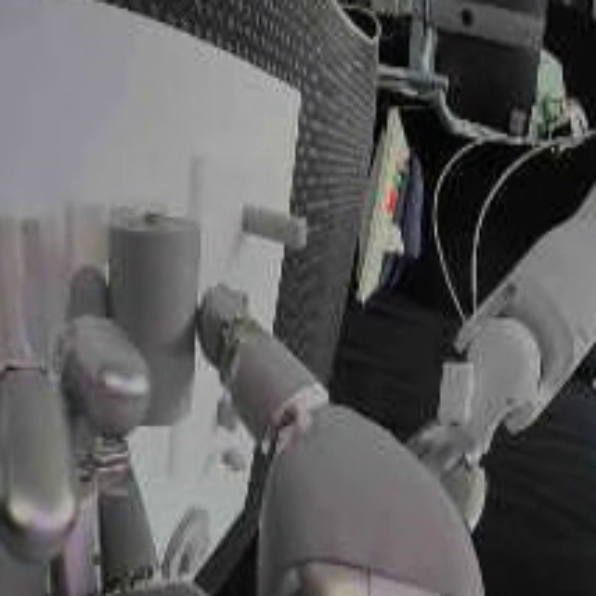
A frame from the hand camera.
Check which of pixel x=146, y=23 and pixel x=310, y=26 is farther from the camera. Pixel x=310, y=26
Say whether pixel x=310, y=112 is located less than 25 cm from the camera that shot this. Nope
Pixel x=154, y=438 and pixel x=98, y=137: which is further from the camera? Pixel x=154, y=438
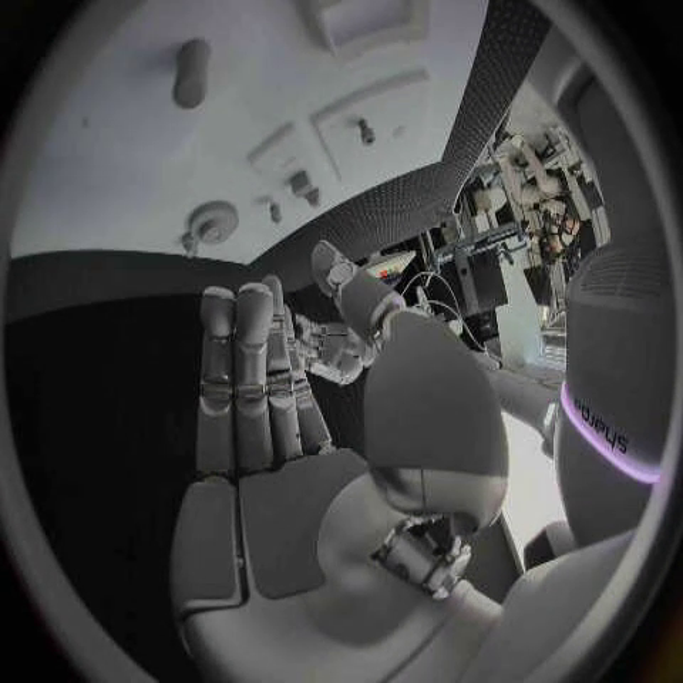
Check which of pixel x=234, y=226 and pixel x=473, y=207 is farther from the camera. Pixel x=473, y=207
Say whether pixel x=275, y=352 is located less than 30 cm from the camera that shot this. Yep
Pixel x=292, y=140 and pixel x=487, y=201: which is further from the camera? Pixel x=487, y=201
